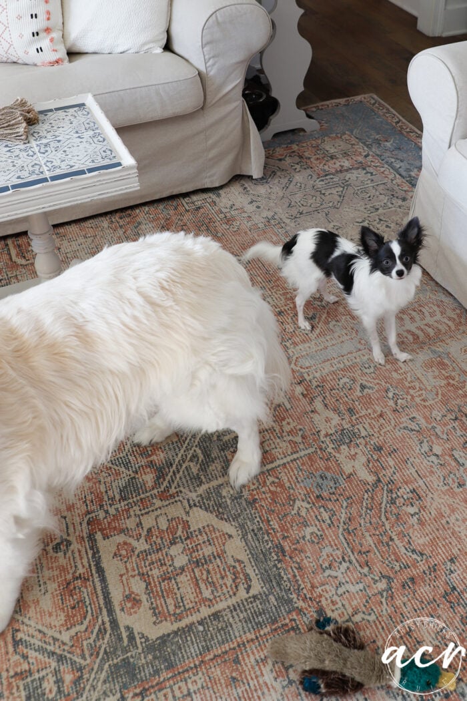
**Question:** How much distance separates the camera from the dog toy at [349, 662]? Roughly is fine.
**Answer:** Measured from the camera, the dog toy at [349, 662] is 133 cm away.

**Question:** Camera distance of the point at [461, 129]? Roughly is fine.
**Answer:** Measured from the camera, the point at [461, 129] is 177 cm away.

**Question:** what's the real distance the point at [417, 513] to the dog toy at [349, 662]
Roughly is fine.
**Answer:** In the real scene, the point at [417, 513] and the dog toy at [349, 662] are separated by 31 cm, point to point.

